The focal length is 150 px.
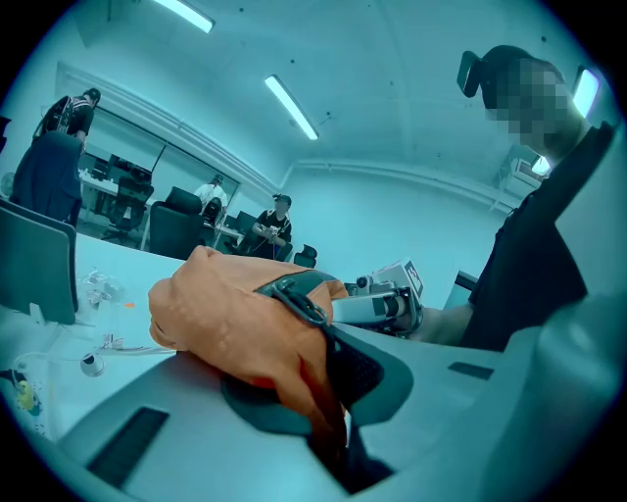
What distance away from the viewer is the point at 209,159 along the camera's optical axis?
2265 millimetres

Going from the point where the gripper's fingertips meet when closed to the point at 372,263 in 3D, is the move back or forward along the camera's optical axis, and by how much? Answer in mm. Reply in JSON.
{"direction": "forward", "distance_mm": 1983}

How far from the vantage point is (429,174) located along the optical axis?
1670 millimetres

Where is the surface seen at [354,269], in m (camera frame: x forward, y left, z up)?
(2.205, -0.628, -0.272)

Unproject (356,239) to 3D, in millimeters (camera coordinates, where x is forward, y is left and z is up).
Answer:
(2280, -681, 184)

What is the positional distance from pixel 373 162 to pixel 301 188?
1550 millimetres

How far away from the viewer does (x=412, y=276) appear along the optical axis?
202 mm

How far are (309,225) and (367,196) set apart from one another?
46.09 inches

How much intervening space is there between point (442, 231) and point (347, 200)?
158.9 centimetres

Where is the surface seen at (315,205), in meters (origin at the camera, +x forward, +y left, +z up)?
(2.774, -0.057, 0.886)

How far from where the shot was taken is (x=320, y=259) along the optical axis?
2.49 m

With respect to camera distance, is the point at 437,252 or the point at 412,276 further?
the point at 437,252

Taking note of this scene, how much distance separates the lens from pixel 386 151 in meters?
2.12

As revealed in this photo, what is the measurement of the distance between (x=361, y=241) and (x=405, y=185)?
118.1cm

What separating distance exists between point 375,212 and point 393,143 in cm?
121.0

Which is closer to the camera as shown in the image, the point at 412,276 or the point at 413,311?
the point at 413,311

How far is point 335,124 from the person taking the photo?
6.883 ft

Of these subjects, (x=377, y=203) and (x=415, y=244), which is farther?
(x=377, y=203)

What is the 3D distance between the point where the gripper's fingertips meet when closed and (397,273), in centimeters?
15.2

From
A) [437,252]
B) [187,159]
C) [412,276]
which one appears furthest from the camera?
[187,159]

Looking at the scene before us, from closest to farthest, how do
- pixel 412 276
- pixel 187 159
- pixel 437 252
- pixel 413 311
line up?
pixel 413 311, pixel 412 276, pixel 437 252, pixel 187 159

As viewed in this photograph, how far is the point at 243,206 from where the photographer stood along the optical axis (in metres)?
3.13

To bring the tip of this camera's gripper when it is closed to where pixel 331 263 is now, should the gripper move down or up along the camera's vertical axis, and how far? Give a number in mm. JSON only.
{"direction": "down", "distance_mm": 141}

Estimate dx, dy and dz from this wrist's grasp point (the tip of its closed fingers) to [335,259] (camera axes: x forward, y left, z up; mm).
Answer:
(2263, -357, -76)

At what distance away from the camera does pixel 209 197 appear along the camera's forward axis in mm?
1810

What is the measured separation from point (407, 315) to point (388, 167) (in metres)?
2.55

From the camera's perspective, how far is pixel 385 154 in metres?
2.19
